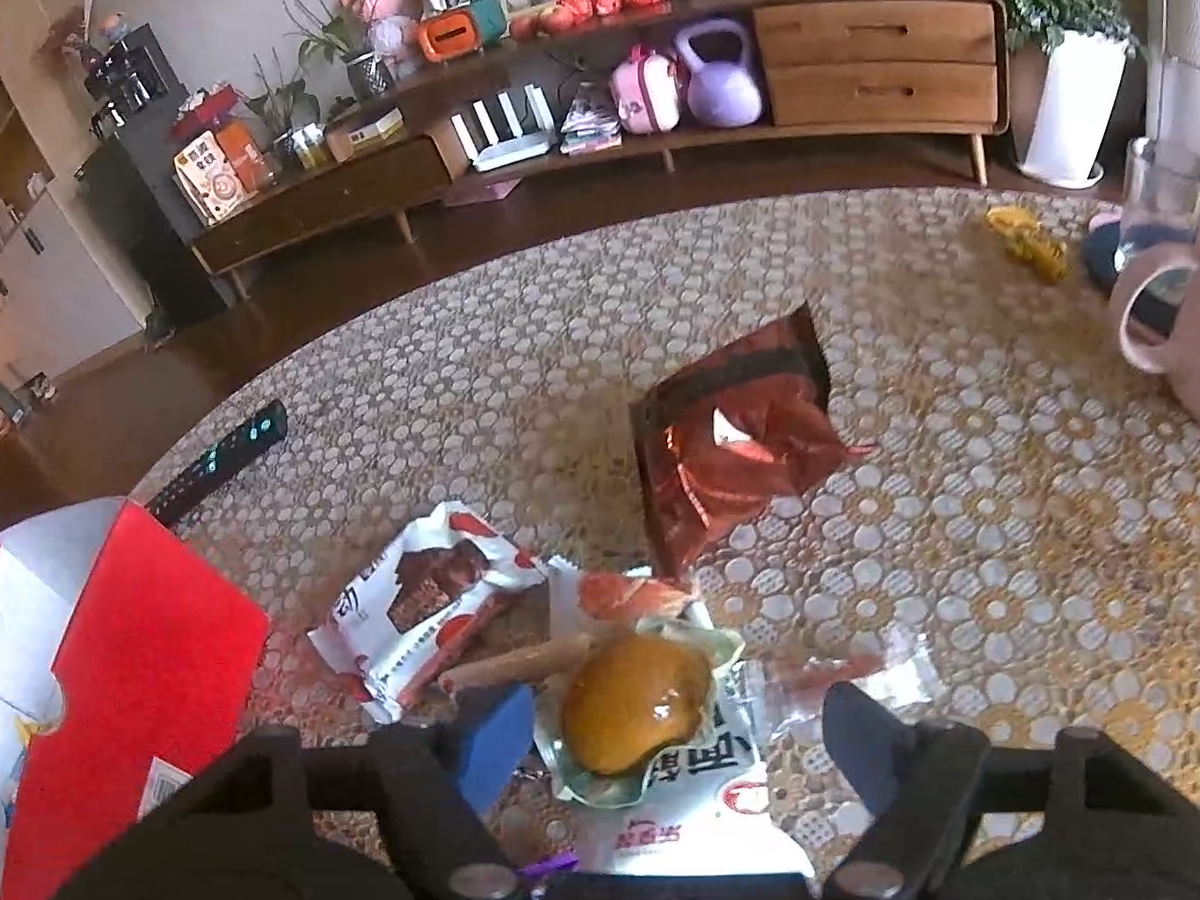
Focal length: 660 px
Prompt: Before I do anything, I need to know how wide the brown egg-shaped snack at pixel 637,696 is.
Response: 3.2 centimetres

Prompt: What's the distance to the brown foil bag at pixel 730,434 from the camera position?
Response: 22.1 centimetres

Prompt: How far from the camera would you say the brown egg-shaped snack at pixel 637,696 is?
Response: 17.5 centimetres

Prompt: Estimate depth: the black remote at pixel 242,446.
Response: 37.8 centimetres

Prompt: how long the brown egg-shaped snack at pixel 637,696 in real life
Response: 4.7 centimetres

